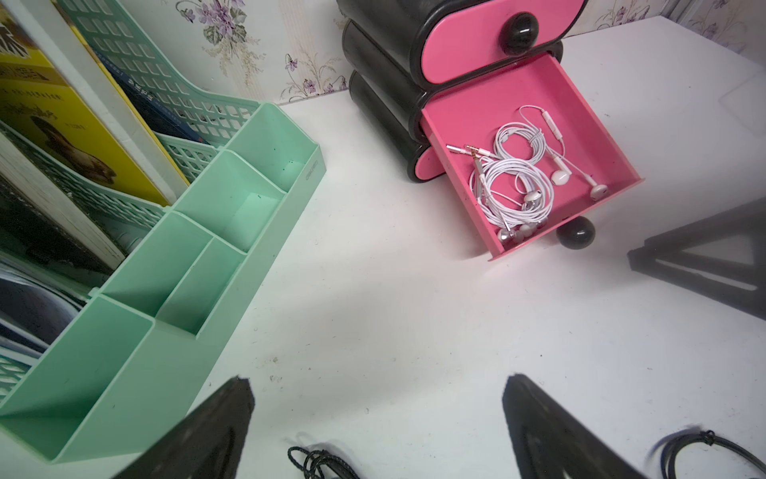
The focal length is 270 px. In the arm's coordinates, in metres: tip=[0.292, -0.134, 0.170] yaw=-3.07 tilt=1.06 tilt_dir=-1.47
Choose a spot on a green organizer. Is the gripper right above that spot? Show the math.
Green organizer: pixel (110, 388)
Spot straight below the gripper: (389, 412)
Offset right in the image ≈ -0.176 m
Offset up in the image ≈ 0.011 m
Image right, in the arm's axes = (cos(yaw), sin(yaw)) = (cos(-3.07), sin(-3.07)) = (-0.997, -0.072)
Image up, in the arm's axes = (-sin(yaw), cos(yaw)) = (0.072, -0.997)
Move = offset right × image right + offset up × image up = -0.176 × (-0.997, -0.072) + 0.011 × (0.072, -0.997) = (0.176, 0.002) m
Goal = tip + move = (0.292, -0.134) + (0.176, 0.002) = (0.468, -0.132) m
Distance to move = √(0.176² + 0.002²) = 0.176 m
Lined up (within 0.02 m)? 0.176 ≥ 0.02, so no
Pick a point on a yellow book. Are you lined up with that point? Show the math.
Yellow book: pixel (68, 138)
Spot straight below the gripper: (389, 412)
Offset right in the image ≈ -0.324 m
Offset up in the image ≈ 0.225 m
Image right, in the arm's axes = (cos(yaw), sin(yaw)) = (cos(-3.07), sin(-3.07)) = (-0.997, -0.072)
Image up, in the arm's axes = (-sin(yaw), cos(yaw)) = (0.072, -0.997)
Move = offset right × image right + offset up × image up = -0.324 × (-0.997, -0.072) + 0.225 × (0.072, -0.997) = (0.339, -0.201) m
Goal = tip + move = (0.292, -0.134) + (0.339, -0.201) = (0.631, -0.335) m
Distance to move = √(0.339² + (-0.201)²) = 0.394 m
Lined up (within 0.02 m)? 0.394 ≥ 0.02, so no
